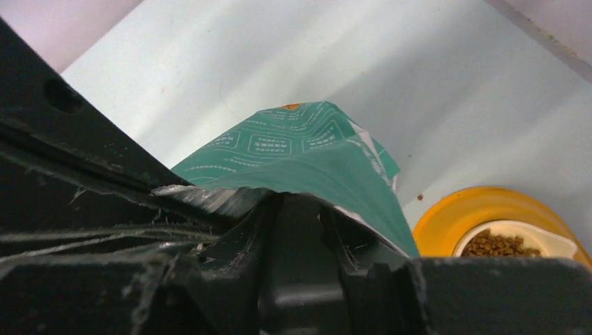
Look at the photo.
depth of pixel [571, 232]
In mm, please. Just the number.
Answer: 381
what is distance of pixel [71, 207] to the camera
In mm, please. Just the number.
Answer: 74
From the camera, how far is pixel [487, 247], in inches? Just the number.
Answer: 14.2
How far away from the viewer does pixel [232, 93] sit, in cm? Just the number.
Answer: 48.7
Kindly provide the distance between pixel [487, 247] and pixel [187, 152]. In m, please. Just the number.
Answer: 0.442
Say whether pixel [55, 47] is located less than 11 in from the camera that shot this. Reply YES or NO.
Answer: NO.
